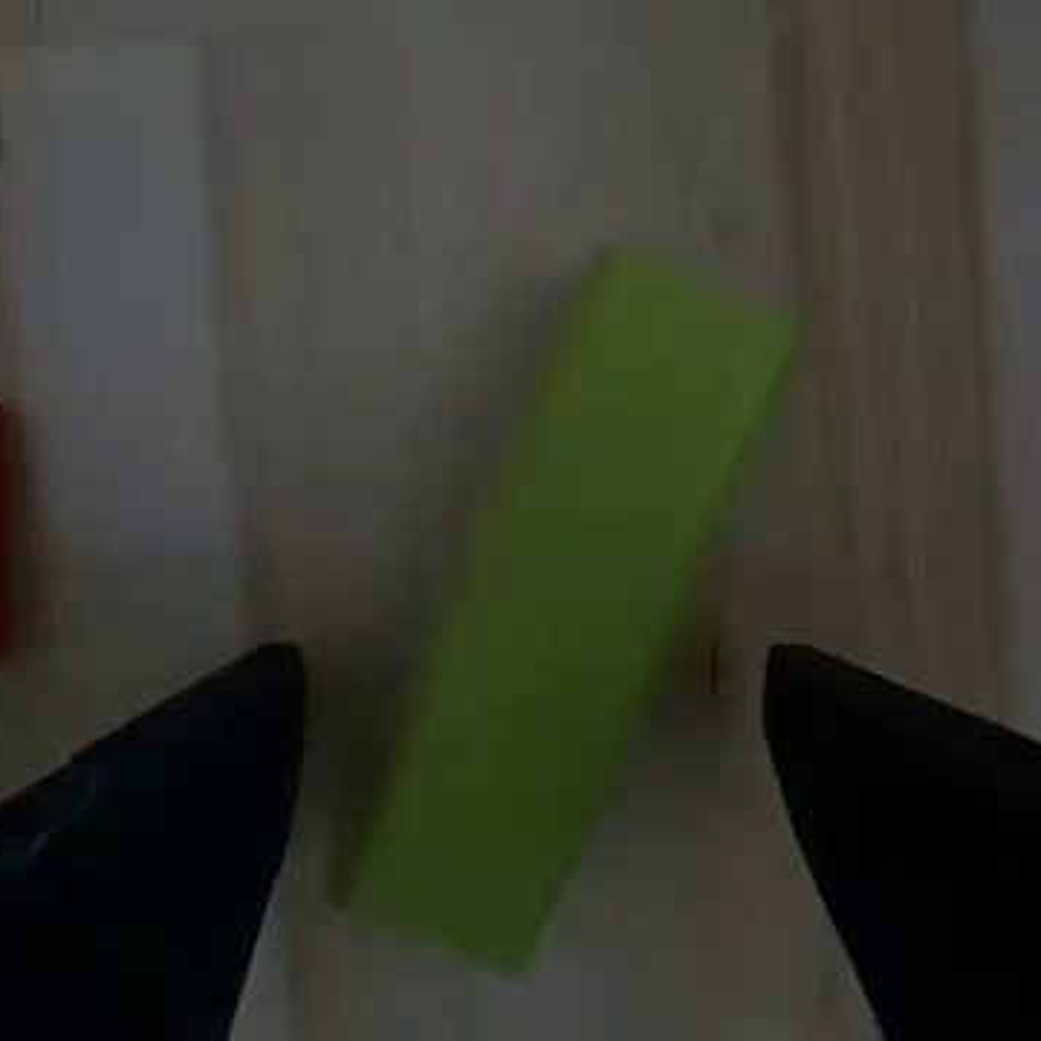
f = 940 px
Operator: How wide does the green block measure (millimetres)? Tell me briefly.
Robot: Approximately 23 mm.
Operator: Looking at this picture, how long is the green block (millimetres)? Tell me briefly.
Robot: Roughly 73 mm at its longest.
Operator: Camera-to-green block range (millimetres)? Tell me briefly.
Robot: 95 mm.
